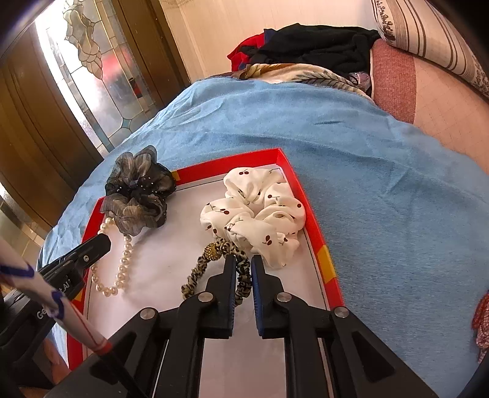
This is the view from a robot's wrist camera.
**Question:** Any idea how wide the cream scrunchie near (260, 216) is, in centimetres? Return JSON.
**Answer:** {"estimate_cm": 7}

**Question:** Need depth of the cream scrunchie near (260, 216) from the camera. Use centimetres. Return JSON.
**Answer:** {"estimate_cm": 14}

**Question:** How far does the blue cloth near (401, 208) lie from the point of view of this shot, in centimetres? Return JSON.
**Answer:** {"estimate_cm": 15}

